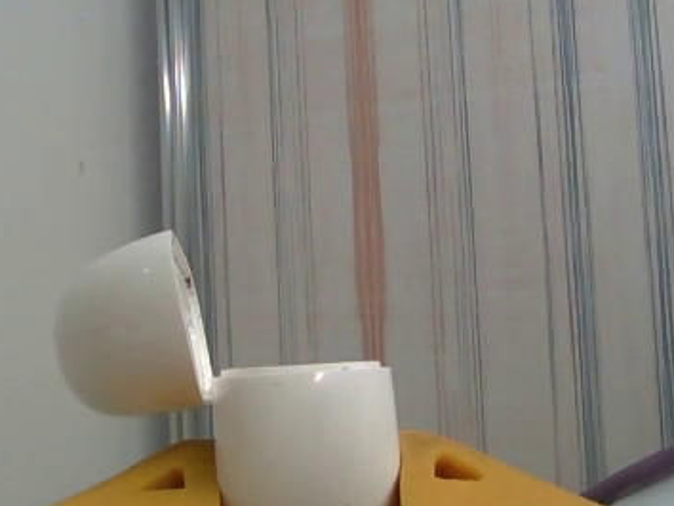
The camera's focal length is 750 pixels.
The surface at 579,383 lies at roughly 0.75 metres from the camera.
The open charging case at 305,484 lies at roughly 0.08 metres from the camera.
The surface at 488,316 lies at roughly 0.79 metres from the camera.
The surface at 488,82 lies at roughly 0.78 metres from the camera.
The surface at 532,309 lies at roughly 0.77 metres from the camera.
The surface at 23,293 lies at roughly 0.80 metres from the camera.
